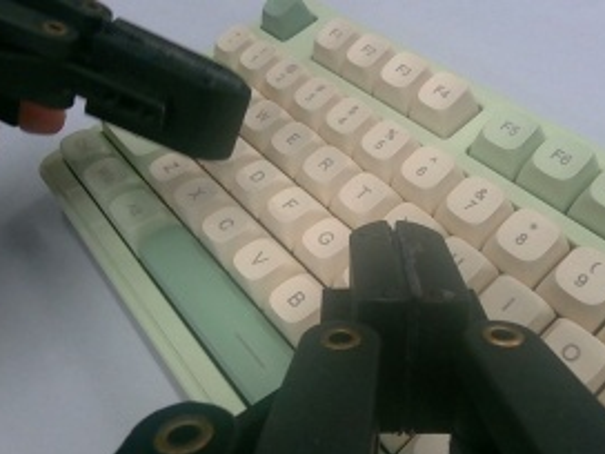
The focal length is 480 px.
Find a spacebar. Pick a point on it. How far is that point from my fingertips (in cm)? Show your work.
Where the fingertips would meet: pixel (395, 304), depth ~ 11.2 cm
Spacebar: pixel (248, 348), depth ~ 12.9 cm
Forward = object depth - fingertip depth = 12.9 - 11.2 = 1.7 cm
Right of the fingertips ~ -3.8 cm
Down from the fingertips ~ 1.3 cm
Straight-line distance = sqrt(forward**2 + right**2 + down**2) = sqrt(1.7**2 + (-3.8)**2 + 1.3**2) = 4.4 cm
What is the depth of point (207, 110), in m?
0.13
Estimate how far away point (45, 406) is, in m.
0.16
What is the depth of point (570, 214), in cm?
13.8
